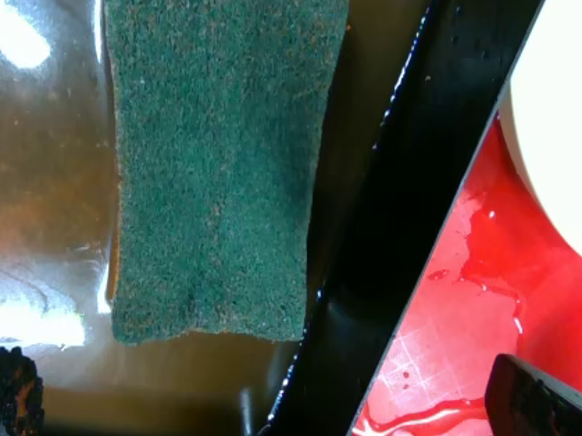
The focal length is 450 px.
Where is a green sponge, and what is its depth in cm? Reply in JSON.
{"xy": [222, 152], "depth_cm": 13.4}
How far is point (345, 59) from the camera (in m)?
0.13
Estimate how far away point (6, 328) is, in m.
0.14
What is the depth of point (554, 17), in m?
0.14
